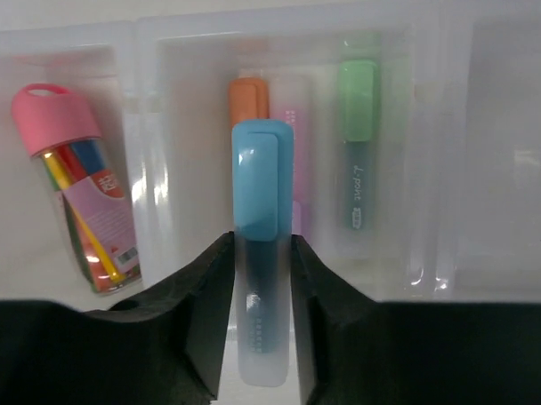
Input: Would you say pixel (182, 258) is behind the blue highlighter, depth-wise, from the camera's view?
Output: yes
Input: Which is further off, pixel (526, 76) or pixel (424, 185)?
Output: pixel (526, 76)
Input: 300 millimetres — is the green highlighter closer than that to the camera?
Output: yes
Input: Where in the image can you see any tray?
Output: (286, 21)
